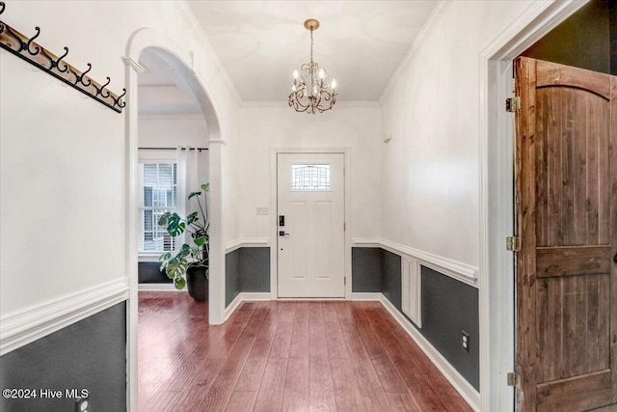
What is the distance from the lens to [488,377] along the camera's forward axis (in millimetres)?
1746

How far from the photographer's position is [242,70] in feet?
11.1

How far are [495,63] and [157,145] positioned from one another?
4.56 m

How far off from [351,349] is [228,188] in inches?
86.6

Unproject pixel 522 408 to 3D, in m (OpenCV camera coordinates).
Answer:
(1.19, 1.12, 1.68)

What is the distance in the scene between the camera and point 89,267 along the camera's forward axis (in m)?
1.35

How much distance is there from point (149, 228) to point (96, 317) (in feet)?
12.3

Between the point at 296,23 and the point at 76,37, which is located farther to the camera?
the point at 296,23

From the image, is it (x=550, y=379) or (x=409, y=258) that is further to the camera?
(x=409, y=258)

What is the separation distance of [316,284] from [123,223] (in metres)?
3.02

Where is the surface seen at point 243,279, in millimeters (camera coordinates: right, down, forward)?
(-900, 1014, 4191)

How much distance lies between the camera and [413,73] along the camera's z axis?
296 cm

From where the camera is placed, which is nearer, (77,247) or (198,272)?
(77,247)

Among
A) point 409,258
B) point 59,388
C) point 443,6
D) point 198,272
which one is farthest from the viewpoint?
point 198,272

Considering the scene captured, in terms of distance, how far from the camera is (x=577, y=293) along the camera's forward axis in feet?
5.81

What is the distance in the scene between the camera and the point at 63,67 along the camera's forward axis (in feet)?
3.87

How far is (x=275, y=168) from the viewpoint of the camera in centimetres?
423

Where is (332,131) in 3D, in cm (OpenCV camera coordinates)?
(33, -104, 426)

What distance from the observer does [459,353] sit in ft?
6.79

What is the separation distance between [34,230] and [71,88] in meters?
0.59

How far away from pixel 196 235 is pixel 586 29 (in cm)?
438

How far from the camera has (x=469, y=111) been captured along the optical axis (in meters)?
1.93

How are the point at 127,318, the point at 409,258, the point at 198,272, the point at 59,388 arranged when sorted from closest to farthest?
1. the point at 59,388
2. the point at 127,318
3. the point at 409,258
4. the point at 198,272
